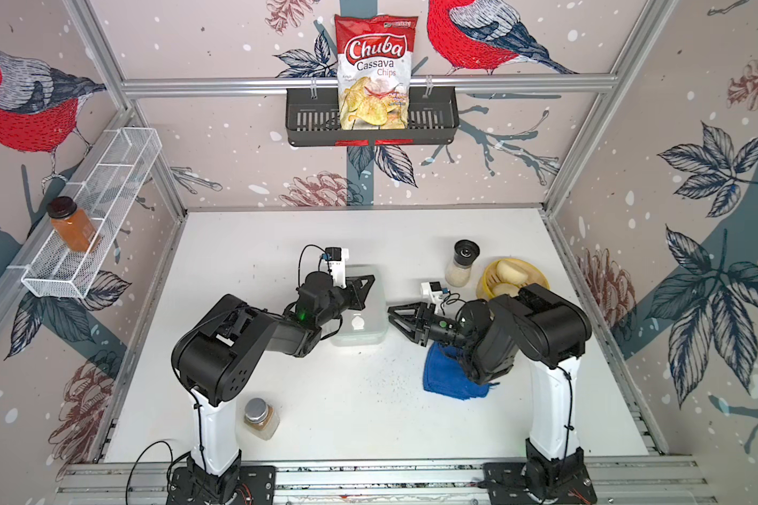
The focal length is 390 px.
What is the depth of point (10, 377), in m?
0.66
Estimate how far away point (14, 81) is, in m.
0.68
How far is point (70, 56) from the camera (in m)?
0.80
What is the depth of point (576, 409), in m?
0.62
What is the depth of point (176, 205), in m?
1.23
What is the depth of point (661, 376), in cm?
85.2
